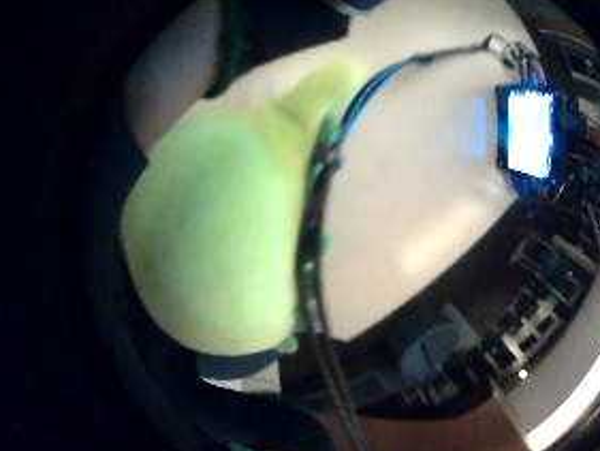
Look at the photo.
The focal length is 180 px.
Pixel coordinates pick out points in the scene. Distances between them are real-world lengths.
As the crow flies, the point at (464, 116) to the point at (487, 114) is 6.2 cm.
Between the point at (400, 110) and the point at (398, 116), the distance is 0.8 cm.
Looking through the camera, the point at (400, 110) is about 12.9 cm away.
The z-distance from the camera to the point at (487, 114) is 10.4 cm.
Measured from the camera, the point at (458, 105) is 11.2 cm away.
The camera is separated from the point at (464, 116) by 11.5 cm.
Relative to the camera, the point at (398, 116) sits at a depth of 13.3 cm.
